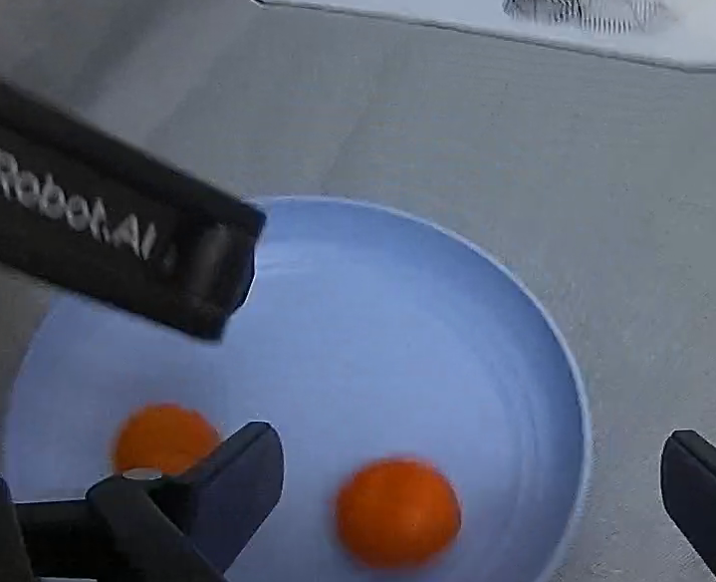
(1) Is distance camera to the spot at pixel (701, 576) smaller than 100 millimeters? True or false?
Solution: false
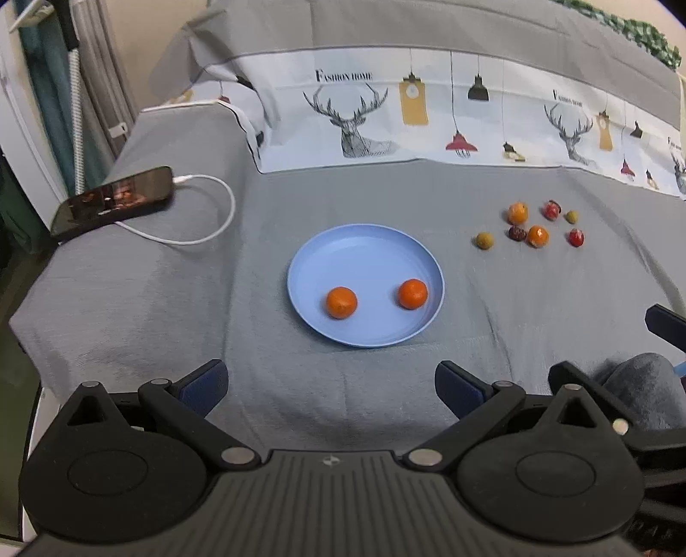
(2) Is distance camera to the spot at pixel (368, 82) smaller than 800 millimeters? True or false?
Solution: true
